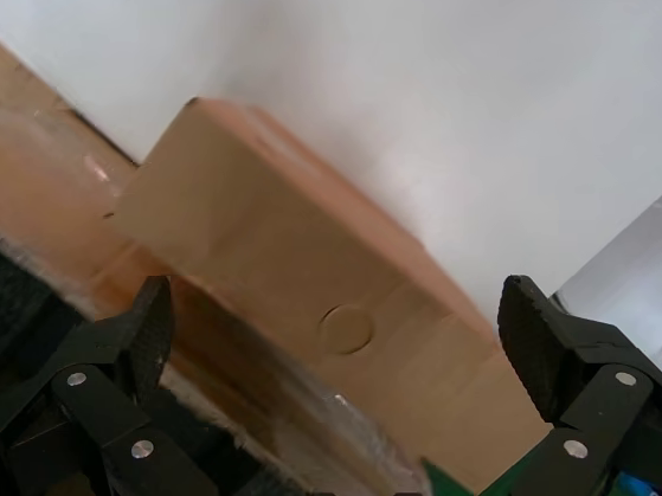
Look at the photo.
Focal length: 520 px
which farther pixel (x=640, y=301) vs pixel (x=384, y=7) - pixel (x=640, y=301)
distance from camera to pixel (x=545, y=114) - 17 inches
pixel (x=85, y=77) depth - 15 inches
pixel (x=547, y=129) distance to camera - 17 inches
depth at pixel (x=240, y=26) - 15 inches
